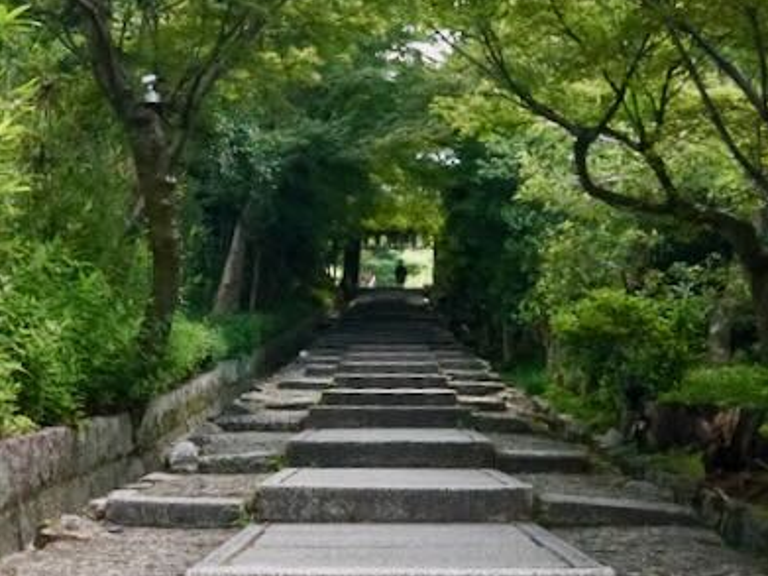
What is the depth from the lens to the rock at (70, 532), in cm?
644.9
